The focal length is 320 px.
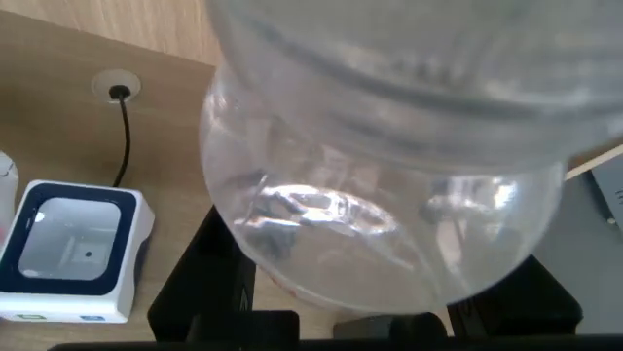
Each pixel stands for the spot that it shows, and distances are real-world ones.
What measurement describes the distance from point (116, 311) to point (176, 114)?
259mm

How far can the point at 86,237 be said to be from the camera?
282 millimetres

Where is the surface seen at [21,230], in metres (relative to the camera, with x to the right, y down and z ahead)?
(-0.245, 0.047, 0.264)

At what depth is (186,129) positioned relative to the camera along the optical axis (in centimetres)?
42.7

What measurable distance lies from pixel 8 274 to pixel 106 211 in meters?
0.081

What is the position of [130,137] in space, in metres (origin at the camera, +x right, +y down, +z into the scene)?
(-0.228, -0.047, 0.396)

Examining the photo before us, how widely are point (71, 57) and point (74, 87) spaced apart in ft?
0.178

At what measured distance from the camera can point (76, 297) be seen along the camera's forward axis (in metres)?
0.258

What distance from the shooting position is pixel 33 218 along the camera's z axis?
271mm

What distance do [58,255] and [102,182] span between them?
0.110 m

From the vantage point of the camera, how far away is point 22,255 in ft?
0.842

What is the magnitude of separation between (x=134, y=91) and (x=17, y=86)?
0.130 meters

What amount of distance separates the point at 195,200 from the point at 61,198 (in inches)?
5.16

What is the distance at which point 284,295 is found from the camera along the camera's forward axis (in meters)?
0.339

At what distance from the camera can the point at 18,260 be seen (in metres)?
0.255

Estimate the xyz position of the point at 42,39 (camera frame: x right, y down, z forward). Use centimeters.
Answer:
(-36.8, -18.5, 42.6)

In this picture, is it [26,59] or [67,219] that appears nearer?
[67,219]

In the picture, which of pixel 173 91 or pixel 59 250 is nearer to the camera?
pixel 59 250

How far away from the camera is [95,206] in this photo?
0.296m

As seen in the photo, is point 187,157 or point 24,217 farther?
point 187,157

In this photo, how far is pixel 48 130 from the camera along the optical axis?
36.8cm
